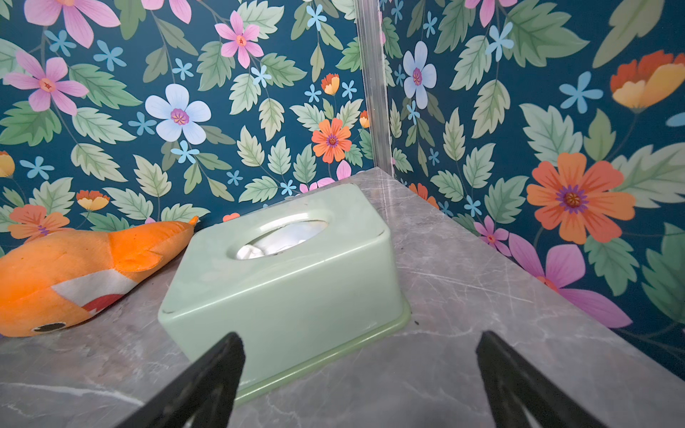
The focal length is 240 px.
Q1. Were the orange plush dragged directly away from the gripper, would it drift right or left in this view?
A1. left

Q2. Would a gripper nudging the orange plush straight to the image's closest side edge push it left or right?
A2. left

